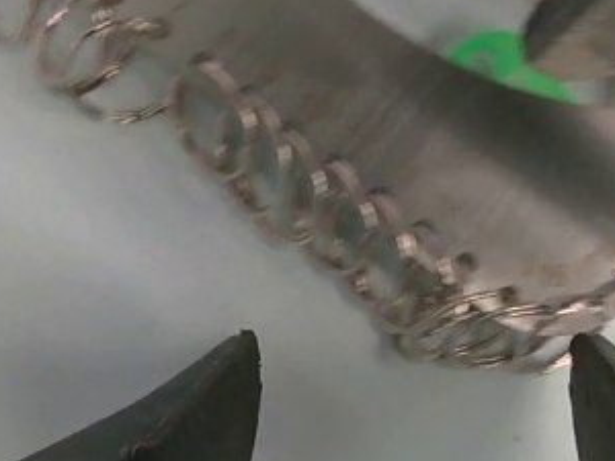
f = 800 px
How far into the scene is pixel (x=242, y=142), counting from the camera?
Answer:
16 cm
How far into the scene is pixel (x=509, y=339), counting from the camera?
Answer:
16 cm
How far into the scene is pixel (x=216, y=425), counting from the camera?
Answer:
12 cm
How far into the scene is pixel (x=99, y=361), counting from the camera?
Answer:
16 cm
How far into the scene is pixel (x=234, y=347), counting from the camera?
Answer:
14 cm
How far into the scene is pixel (x=593, y=314), counting from the camera?
Answer:
15 cm
